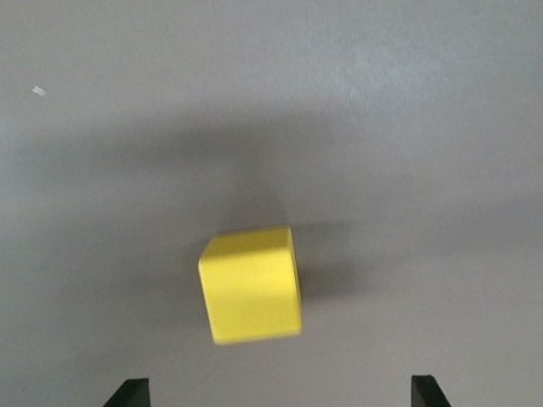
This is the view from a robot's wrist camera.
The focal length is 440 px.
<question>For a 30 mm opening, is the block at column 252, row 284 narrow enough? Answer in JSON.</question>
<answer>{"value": false}</answer>
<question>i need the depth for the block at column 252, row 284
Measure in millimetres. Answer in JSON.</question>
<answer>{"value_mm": 236}</answer>
